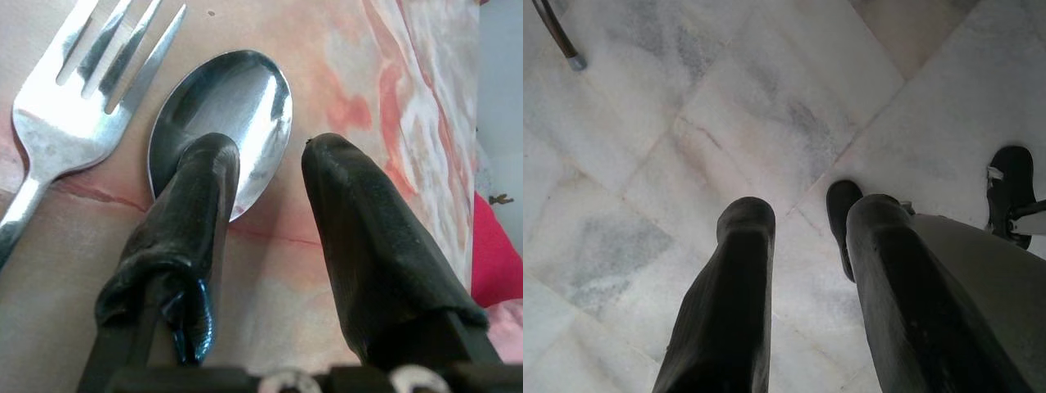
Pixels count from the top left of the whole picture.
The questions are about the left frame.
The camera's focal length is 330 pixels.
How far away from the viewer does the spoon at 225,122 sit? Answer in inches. 4.6 in.
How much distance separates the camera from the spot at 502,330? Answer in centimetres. 49.3 cm.
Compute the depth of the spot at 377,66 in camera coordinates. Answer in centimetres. 19.4 cm.
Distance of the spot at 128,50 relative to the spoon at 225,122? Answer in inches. 1.5 in.
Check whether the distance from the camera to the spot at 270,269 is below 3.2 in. No.
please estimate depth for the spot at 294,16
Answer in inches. 5.8 in.
